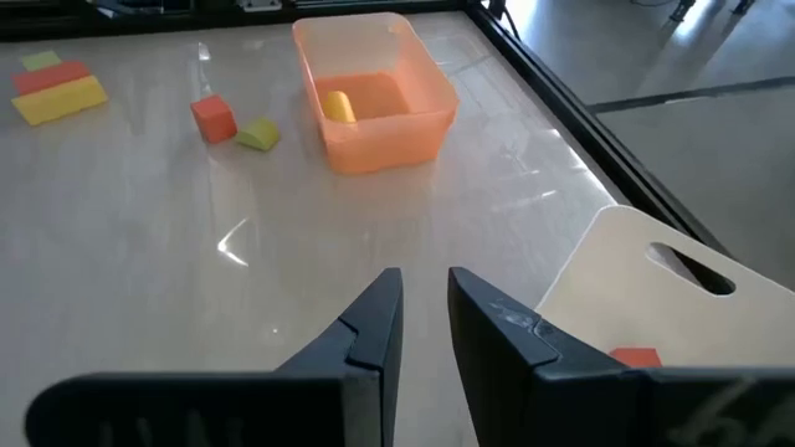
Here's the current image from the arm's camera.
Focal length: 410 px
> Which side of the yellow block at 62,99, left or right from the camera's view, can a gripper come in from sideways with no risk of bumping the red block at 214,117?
left
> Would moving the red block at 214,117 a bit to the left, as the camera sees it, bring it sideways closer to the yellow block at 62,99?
yes
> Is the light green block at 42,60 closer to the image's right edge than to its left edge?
no
